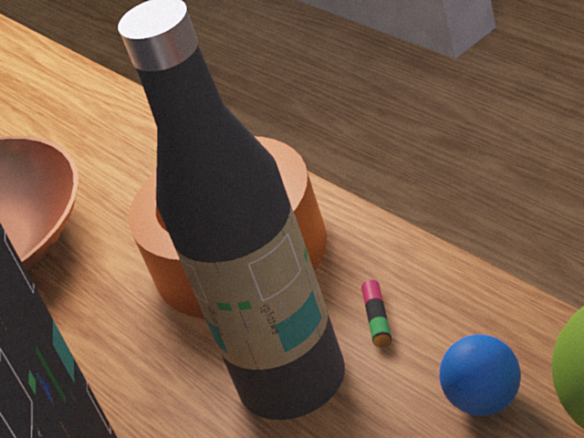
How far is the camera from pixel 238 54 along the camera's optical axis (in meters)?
2.43

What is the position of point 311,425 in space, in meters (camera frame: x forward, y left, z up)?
(0.646, -0.010, -0.107)

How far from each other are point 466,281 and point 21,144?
0.34 metres

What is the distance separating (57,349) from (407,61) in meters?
1.72

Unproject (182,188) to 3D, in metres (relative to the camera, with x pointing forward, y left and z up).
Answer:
(0.563, 0.049, 0.014)

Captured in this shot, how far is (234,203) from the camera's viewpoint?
0.56 metres

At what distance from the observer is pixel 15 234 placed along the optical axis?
831mm

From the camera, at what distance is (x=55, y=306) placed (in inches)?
30.38

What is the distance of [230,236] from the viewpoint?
0.57m

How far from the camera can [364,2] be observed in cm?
233.4

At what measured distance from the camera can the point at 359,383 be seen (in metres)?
0.66

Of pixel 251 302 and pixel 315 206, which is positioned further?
pixel 315 206

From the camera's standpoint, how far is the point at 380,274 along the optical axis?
2.355 feet

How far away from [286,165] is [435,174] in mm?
1286

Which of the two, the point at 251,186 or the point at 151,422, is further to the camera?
the point at 151,422

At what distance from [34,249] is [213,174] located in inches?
9.37

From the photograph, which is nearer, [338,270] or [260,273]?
[260,273]
